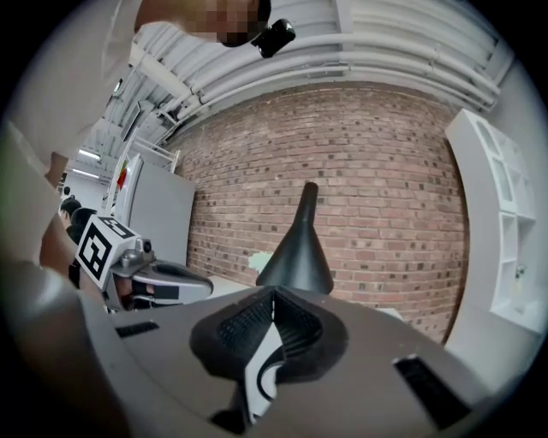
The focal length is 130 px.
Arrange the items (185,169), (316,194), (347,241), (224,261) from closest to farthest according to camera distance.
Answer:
(316,194) < (347,241) < (224,261) < (185,169)

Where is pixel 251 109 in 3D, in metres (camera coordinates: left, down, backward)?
(0.244, -1.125, -1.080)

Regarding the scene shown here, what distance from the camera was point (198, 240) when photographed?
104.4 centimetres

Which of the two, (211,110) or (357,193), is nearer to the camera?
(357,193)

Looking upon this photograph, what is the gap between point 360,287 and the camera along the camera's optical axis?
0.589 m

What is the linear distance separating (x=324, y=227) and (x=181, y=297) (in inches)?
27.68

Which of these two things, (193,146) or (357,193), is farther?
(193,146)

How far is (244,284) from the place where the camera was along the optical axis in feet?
2.712

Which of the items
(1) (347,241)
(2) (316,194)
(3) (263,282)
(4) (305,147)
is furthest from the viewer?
(4) (305,147)

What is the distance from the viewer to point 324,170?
0.753 metres

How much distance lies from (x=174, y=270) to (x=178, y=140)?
2.355 meters

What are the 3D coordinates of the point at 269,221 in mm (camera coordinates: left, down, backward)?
(38, 19, -828)

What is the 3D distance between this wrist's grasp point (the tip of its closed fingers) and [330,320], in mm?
66

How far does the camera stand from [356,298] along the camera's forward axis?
58.3cm

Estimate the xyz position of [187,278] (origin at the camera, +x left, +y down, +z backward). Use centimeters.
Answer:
(12.3, 8.4, -15.4)

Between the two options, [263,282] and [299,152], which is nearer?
[263,282]

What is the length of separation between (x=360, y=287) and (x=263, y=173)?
3.109ft

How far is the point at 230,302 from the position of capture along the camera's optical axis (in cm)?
7.2

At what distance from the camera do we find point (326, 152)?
2.495 ft

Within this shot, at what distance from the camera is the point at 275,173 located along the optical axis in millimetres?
864

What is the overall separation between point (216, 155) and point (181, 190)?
0.479m

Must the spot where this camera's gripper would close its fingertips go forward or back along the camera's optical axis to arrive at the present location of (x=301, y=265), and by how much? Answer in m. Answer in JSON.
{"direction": "forward", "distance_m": 0.100}

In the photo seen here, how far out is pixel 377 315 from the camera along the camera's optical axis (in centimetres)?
4.9

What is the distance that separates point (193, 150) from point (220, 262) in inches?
52.73

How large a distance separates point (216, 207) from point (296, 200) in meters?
0.659

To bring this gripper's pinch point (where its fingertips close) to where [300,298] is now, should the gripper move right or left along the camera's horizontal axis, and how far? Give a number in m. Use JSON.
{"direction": "right", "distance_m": 0.024}

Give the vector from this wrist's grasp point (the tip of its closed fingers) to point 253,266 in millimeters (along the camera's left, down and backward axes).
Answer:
(71, 113, -328)
